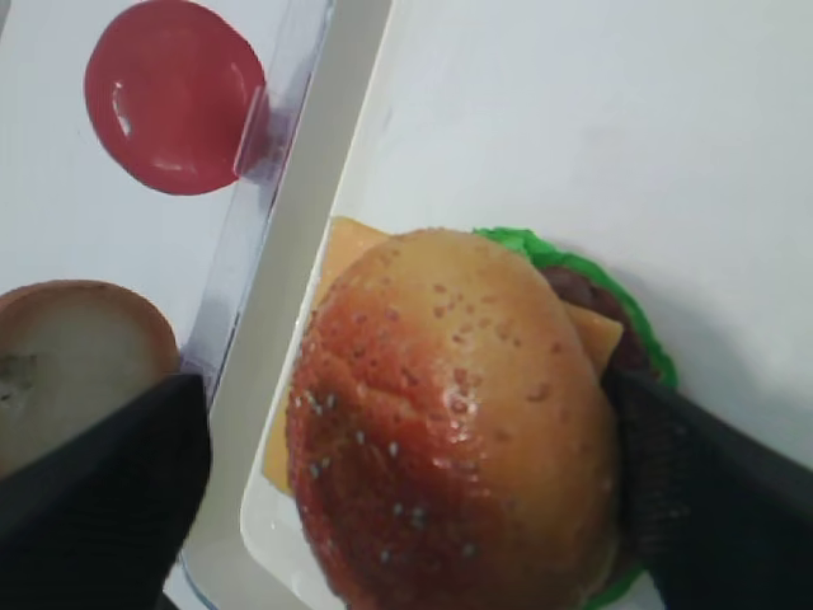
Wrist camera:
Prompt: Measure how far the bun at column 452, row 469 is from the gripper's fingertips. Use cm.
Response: Around 2.7 centimeters to the bun at column 452, row 469.

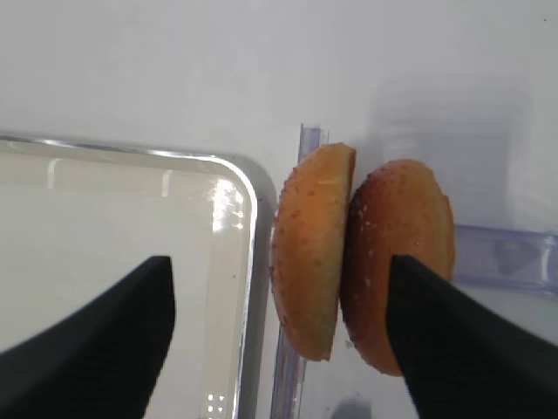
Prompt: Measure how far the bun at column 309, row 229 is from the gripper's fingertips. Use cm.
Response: Around 3.1 centimeters to the bun at column 309, row 229.

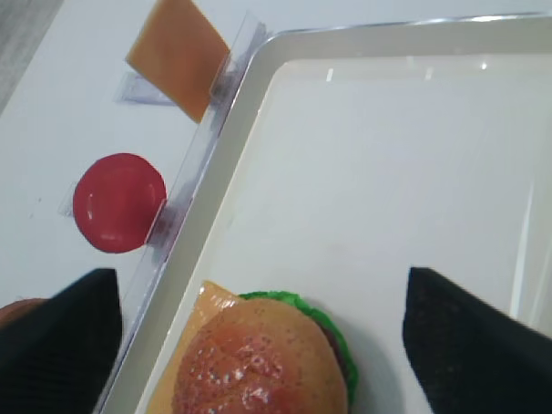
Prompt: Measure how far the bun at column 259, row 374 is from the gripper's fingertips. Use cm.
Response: Around 8.9 centimeters to the bun at column 259, row 374.

